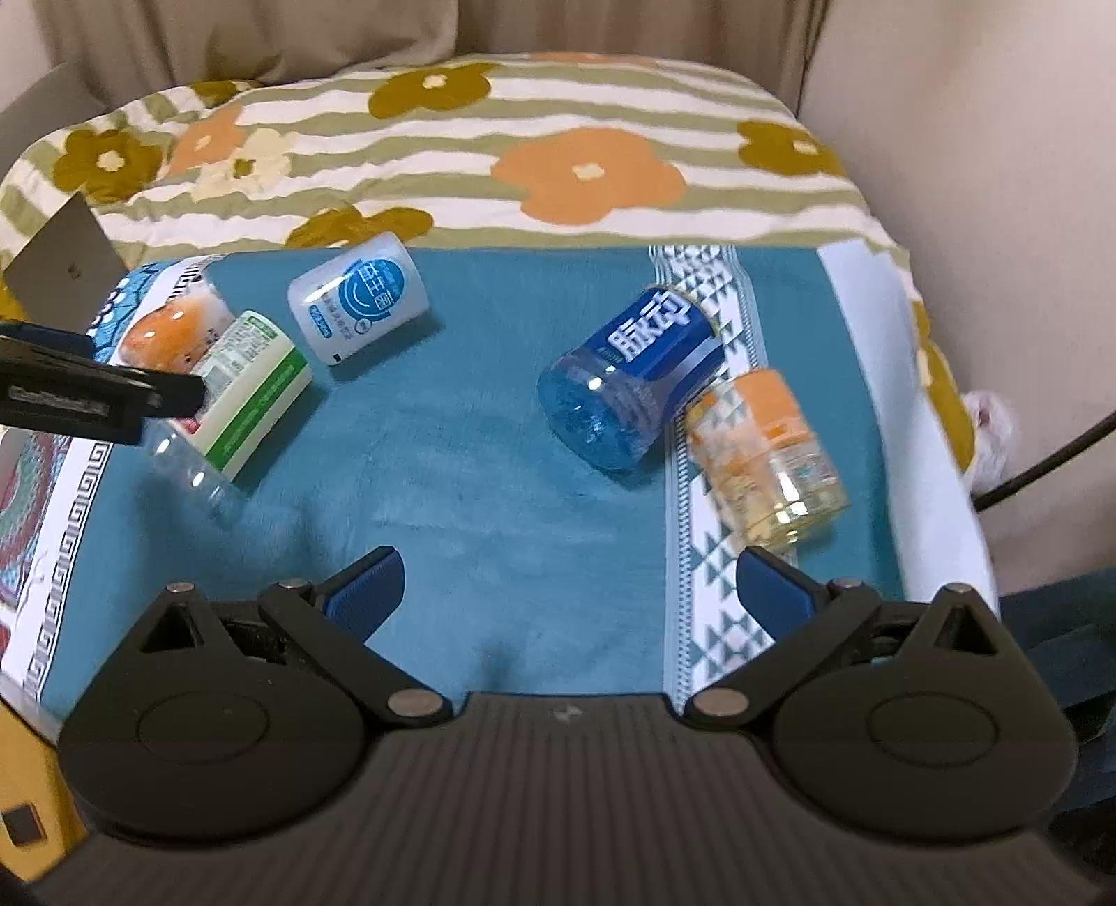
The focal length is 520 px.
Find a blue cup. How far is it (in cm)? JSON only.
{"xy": [628, 377], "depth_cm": 22.7}
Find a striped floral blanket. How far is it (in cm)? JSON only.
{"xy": [559, 140], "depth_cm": 73.6}
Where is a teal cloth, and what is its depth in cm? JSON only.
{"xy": [454, 488], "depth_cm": 26.1}
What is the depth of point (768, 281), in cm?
34.6
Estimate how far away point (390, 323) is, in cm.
28.4
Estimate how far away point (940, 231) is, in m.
0.653
